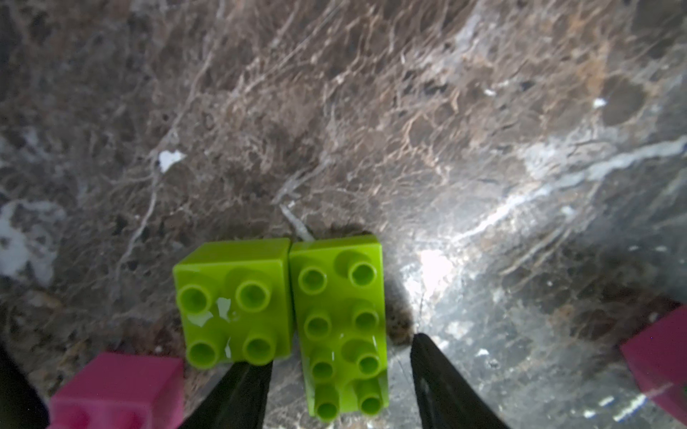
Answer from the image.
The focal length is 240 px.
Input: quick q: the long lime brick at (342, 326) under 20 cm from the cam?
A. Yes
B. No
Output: A
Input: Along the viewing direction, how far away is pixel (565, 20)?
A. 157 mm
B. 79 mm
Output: B
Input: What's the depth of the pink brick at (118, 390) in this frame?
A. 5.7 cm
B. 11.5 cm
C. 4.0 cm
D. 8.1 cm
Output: D
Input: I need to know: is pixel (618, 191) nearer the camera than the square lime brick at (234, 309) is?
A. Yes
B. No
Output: B
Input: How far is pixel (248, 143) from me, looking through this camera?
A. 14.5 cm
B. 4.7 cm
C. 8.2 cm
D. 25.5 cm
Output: C
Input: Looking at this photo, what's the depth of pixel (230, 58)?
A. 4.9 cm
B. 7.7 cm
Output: B
